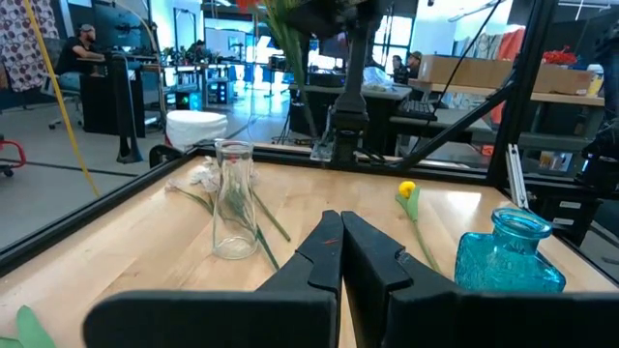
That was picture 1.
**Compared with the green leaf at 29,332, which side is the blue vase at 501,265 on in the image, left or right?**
right

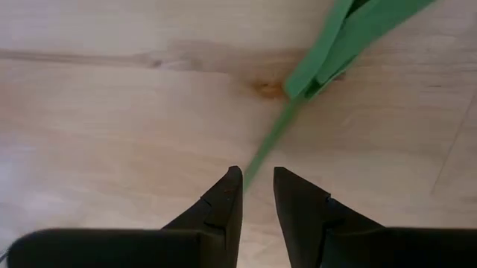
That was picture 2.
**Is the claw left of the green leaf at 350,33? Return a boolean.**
true

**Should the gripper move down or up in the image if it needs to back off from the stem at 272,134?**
down

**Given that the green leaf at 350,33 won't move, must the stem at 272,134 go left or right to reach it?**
right

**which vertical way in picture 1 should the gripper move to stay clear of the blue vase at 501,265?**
up

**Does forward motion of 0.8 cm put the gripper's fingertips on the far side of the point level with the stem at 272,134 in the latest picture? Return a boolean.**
false

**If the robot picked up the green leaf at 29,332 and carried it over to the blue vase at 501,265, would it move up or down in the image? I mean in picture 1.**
up

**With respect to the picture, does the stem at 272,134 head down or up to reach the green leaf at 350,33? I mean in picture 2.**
up

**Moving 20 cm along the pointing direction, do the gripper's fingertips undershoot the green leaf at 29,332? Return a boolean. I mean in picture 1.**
false

